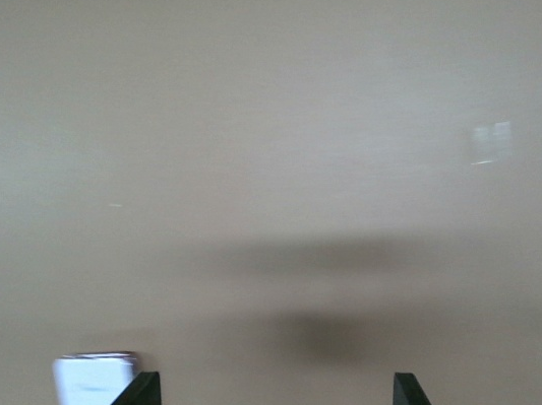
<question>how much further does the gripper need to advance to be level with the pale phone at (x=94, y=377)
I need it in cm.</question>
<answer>18.7 centimeters ahead.</answer>
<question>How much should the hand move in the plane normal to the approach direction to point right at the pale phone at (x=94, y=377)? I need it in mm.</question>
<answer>Go 181 millimeters to the left and 87 millimeters down.</answer>
